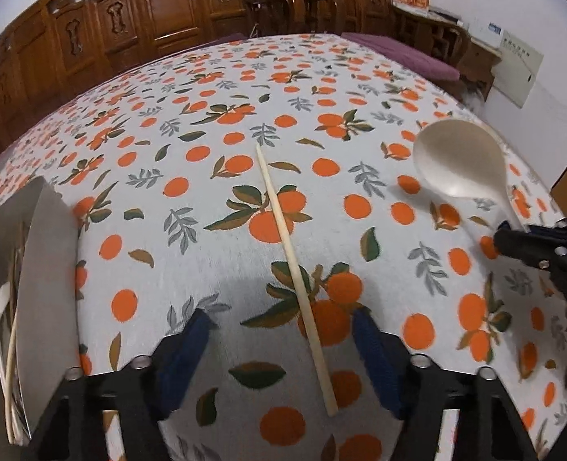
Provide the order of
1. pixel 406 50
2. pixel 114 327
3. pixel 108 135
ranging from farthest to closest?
pixel 406 50 → pixel 108 135 → pixel 114 327

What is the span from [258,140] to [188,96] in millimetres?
155

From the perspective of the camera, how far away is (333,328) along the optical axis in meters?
0.121

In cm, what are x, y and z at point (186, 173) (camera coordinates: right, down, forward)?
(-7.7, -4.7, 18.8)

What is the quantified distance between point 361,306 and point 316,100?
227 mm

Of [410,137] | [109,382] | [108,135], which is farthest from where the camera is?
[108,135]

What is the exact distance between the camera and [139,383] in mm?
58

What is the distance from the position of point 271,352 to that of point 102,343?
0.344 feet

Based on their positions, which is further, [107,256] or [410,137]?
[410,137]

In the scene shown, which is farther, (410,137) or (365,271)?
(410,137)

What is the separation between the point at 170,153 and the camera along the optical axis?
20.5cm

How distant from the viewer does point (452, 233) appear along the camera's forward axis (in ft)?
0.504

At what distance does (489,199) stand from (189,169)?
8.58 inches

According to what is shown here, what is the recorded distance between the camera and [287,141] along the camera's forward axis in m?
0.207

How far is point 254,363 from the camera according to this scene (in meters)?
0.112

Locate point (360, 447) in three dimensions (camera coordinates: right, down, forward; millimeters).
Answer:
(38, 104, 84)

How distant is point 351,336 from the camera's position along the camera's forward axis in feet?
0.388

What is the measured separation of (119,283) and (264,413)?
0.384 feet

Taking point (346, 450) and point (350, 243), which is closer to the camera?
point (346, 450)

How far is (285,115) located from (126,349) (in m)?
0.237

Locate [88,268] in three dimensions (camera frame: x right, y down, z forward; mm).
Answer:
(-141, 25, 141)

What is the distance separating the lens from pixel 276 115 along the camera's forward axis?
0.234m

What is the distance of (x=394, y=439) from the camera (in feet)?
0.277
